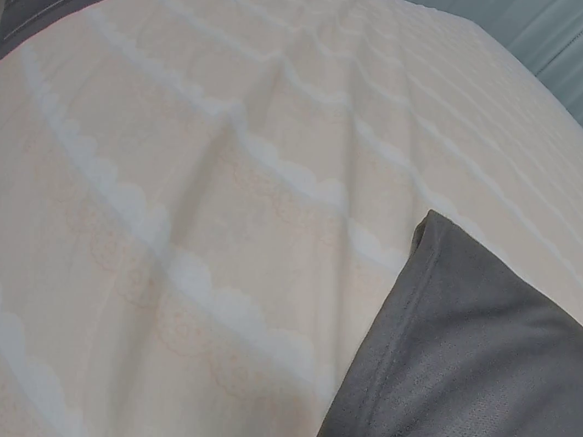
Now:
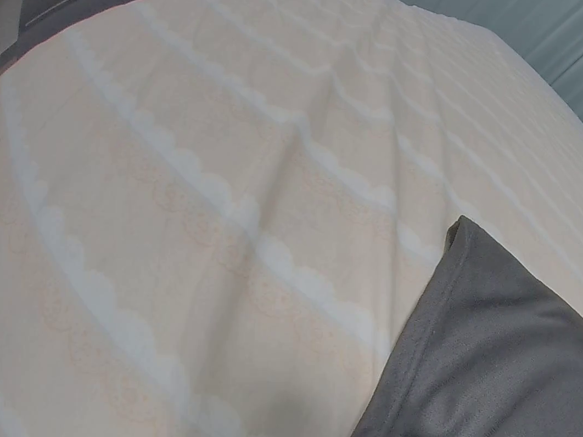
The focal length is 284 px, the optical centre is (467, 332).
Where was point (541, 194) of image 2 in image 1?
[527, 185]
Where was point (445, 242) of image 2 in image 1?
[411, 244]
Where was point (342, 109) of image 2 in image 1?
[291, 95]
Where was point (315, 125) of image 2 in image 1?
[254, 115]
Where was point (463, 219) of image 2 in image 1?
[432, 214]
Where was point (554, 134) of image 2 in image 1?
[540, 122]
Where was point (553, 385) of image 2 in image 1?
[547, 409]
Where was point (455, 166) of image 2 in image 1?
[426, 154]
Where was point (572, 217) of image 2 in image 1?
[563, 210]
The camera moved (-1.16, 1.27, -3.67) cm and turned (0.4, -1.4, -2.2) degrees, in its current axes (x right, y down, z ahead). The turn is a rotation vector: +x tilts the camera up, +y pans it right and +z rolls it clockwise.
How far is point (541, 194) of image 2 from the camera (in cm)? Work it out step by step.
In image 1: (527, 185)
Lens distortion: too large to triangulate
Depth ≈ 34.7 cm
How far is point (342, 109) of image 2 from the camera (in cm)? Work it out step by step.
In image 1: (291, 95)
Lens distortion: too large to triangulate
Depth ≈ 18.1 cm
